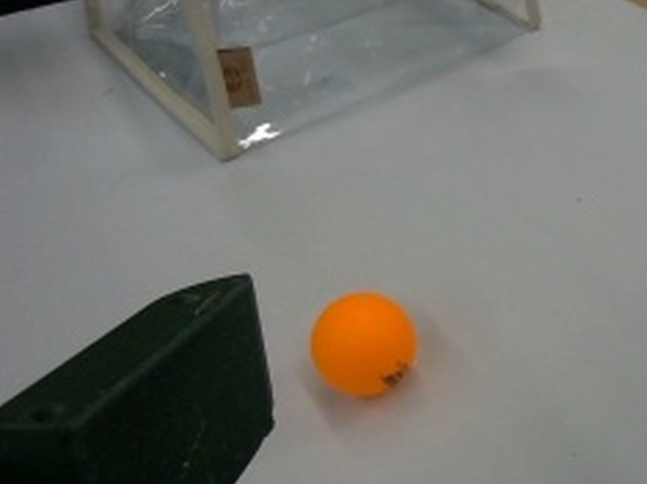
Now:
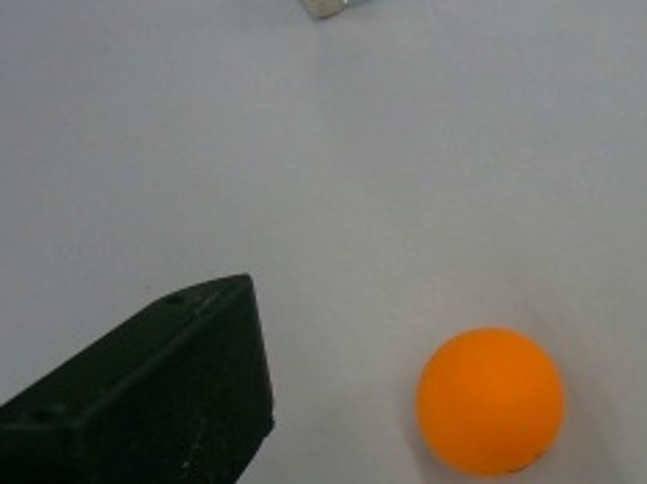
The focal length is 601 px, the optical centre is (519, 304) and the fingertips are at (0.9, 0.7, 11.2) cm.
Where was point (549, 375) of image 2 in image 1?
[402, 314]
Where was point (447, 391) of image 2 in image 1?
[330, 336]
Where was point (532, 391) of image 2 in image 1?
[390, 323]
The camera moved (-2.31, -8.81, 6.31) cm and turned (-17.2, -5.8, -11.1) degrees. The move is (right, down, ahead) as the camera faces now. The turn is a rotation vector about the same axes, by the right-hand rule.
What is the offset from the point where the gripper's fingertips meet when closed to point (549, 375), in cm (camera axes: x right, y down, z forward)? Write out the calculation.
Same point in image 1: (402, 314)
Lens distortion: small
With the camera's turn undone = (402, 314) rotated by (17.2, 5.8, 11.1) degrees = (478, 113)
Disparity in y = 113 − 375 = -262 px
Pixels from centre = 113 − 304 = -191 px
Depth = (focal length × move down − pixels from centre × move ahead) ÷ disparity = (601 × (-8.81) − (-191) × 6.31) ÷ (-262) = (-5294.81 − (-1205.21)) ÷ (-262) = -4089.6 ÷ (-262) = 15.6 cm
Right of the camera = (x − centre x) × depth ÷ focal length = (549 − 519) × 15.6 ÷ 601 = 0.8 cm
Down from the camera = (y − centre y) × depth ÷ focal length = (375 − 304) × 15.6 ÷ 601 = 1.8 cm
From the fingertips = (right, down, depth) − fingertips = (0.8, 1.8, 15.6) − (0.9, 0.7, 11.2) = (-0.1, 1.1, 4.4) cm
Between the fingers? no
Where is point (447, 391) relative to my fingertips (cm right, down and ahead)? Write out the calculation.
Same point in image 1: (330, 336)
Lens distortion: small
With the camera's turn undone = (330, 336) rotated by (17.2, 5.8, 11.1) degrees = (404, 123)
Disparity in y = 123 − 391 = -268 px
Pixels from centre = 123 − 304 = -181 px
Depth = (focal length × move down − pixels from centre × move ahead) ÷ disparity = (601 × (-8.81) − (-181) × 6.31) ÷ (-268) = (-5294.81 − (-1142.11)) ÷ (-268) = -4152.7 ÷ (-268) = 15.5 cm
Right of the camera = (x − centre x) × depth ÷ focal length = (447 − 519) × 15.5 ÷ 601 = -1.9 cm
Down from the camera = (y − centre y) × depth ÷ focal length = (391 − 304) × 15.5 ÷ 601 = 2.2 cm
From the fingertips = (right, down, depth) − fingertips = (-1.9, 2.2, 15.5) − (0.9, 0.7, 11.2) = (-2.8, 1.5, 4.3) cm
Between the fingers? no
